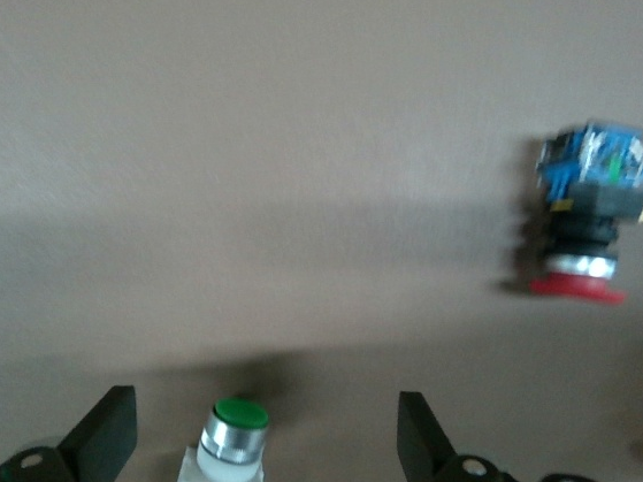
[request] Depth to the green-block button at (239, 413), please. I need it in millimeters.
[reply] Relative to the camera, the green-block button at (239, 413) sits at a depth of 190 mm.
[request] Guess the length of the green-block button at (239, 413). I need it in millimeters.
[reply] Physically, the green-block button at (239, 413) is about 24 mm in length.
